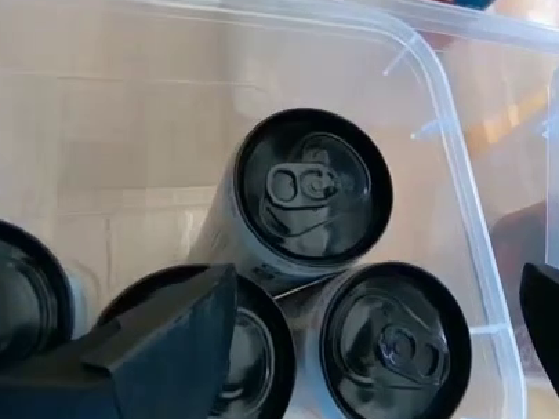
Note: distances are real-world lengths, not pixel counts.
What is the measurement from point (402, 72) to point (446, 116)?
1.18 inches

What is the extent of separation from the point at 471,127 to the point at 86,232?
0.312 metres

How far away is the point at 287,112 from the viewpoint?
15.0 centimetres

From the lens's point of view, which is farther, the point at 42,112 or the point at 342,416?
the point at 42,112

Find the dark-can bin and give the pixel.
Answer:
[454,241]

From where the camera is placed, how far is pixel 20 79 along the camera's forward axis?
11.38 inches

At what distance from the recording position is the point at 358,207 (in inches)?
5.91

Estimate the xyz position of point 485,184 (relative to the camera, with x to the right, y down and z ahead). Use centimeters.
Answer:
(17.6, -2.2, 36.5)

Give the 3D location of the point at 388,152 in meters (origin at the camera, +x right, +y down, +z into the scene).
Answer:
(0.086, -0.045, 0.347)

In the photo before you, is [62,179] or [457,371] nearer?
[457,371]

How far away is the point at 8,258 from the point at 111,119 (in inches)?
7.62

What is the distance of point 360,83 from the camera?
210mm

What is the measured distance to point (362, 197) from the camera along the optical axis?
0.495 ft

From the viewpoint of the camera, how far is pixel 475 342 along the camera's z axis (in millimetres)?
162

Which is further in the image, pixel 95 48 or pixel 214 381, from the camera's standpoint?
pixel 95 48

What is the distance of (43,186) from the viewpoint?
0.275 meters

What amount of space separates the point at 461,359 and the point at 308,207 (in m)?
0.072

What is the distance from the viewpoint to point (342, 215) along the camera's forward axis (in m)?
0.148
